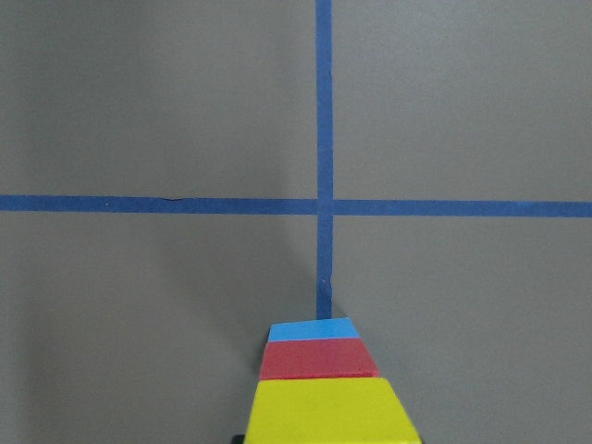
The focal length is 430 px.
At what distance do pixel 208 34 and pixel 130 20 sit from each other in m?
0.05

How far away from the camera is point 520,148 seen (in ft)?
0.89

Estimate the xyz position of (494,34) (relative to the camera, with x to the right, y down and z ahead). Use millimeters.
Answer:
(125, -119, 270)

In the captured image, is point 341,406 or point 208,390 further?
point 208,390

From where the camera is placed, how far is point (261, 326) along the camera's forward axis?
272mm

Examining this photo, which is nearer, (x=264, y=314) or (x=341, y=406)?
(x=341, y=406)

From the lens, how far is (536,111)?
271 millimetres

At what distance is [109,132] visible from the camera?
0.880 feet

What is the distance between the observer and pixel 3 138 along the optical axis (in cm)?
26.7

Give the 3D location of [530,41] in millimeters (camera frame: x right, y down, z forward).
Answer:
(148, -115, 270)

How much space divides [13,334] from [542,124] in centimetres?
36.0

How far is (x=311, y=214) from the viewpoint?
0.27 metres

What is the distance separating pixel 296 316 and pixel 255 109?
13.3cm

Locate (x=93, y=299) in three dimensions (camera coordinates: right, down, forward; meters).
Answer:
(-0.127, 0.048, 0.270)

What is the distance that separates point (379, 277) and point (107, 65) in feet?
0.71

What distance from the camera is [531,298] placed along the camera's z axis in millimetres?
274

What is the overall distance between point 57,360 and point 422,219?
0.25 meters

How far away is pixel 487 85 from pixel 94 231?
0.863 ft

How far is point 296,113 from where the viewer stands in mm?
269

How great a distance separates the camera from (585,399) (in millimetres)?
276
